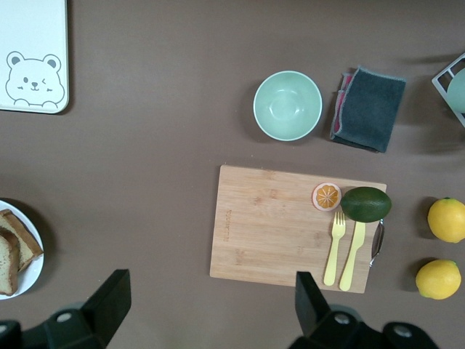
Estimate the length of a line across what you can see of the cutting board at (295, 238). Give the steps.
True size ≈ 23.6 cm
Opposite edges: (290, 285), (303, 175)
Size in the image = √((303 - 290)² + (285 - 175)²) = 111 px
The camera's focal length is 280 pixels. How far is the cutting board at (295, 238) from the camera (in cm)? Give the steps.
Distance from the camera = focal length × true size / size in the image = 280 × 23.6 / 111 = 59.5 cm
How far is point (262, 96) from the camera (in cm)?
50.9
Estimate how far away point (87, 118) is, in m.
0.557
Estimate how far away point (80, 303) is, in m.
0.626
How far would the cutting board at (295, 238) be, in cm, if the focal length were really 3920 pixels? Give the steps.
Distance from the camera = focal length × true size / size in the image = 3920 × 23.6 / 111 = 833.4 cm
